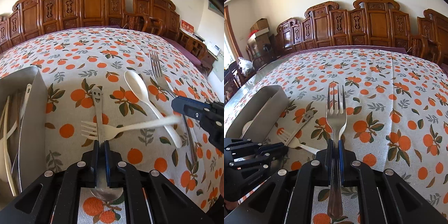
Query: whether the grey utensil tray at (34, 120) is farther from the viewer than the smiley-face handle at (98, 98)
Result: No
Query: Relative to the camera, is the cream plastic fork at (105, 130) nearer than the surface at (146, 105)?
Result: Yes
Query: Could you estimate how far the surface at (43, 60) is from the camera, in cm?
Result: 22.5 centimetres
Query: Looking at this photo, is the surface at (160, 92) or the surface at (172, 139) farther from where the picture was taken?
Result: The surface at (160, 92)
Query: What's the depth of the surface at (115, 88) in this frame, in cm?
Result: 18.4 centimetres
Query: Could you figure out which of the surface at (63, 187) and the surface at (145, 82) is farther away?
Result: The surface at (145, 82)
Query: How far into the scene is the cream plastic spoon at (138, 89), counting from the camera, in cm?
Result: 18.0 centimetres
